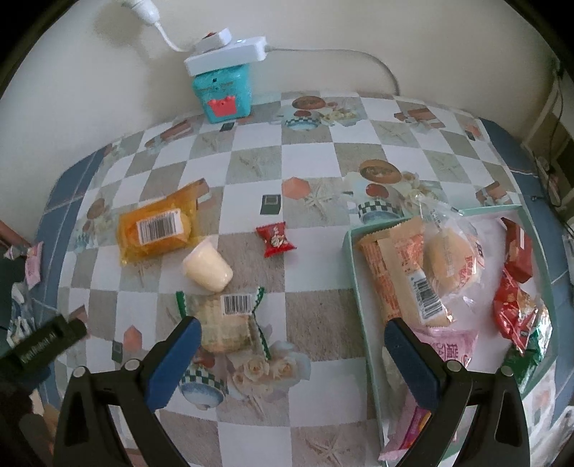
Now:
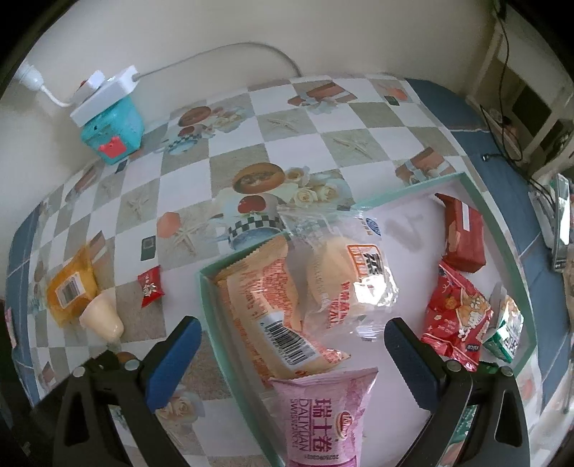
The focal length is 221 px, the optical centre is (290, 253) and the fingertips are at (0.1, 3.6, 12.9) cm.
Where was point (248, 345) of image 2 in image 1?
[390, 299]
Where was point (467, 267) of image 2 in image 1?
[519, 277]
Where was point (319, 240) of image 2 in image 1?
[445, 226]
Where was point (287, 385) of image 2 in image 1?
[424, 333]
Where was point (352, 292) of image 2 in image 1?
[473, 264]
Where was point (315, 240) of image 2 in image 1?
[443, 225]
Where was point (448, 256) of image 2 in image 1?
[509, 264]
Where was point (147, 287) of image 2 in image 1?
[277, 237]
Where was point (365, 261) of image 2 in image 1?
[476, 246]
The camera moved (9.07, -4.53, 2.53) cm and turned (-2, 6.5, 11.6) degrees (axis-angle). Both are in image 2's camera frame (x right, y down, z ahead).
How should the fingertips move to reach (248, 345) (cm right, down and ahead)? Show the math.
Match in image 1: (390, 299)
Lens distortion: too large to triangulate
Depth by eye ≈ 13.4 cm
Right of the camera ≈ -2.8 cm
Down from the camera ≈ 6.0 cm
From the fingertips = (right, down, depth) - fingertips = (-2.8, 6.0, 13.4) - (0.1, 3.6, 12.9) = (-2.9, 2.4, 0.5) cm
Would closing now pinch that exact spot? no
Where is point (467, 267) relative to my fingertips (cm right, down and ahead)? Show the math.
Match in image 1: (519, 277)
Lens distortion: too large to triangulate
Depth by eye ≈ 16.2 cm
Right of the camera ≈ 17.1 cm
Down from the camera ≈ 1.4 cm
From the fingertips = (right, down, depth) - fingertips = (17.1, 1.4, 16.2) - (0.1, 3.6, 12.9) = (17.0, -2.2, 3.3) cm
Would closing now pinch that exact spot? no
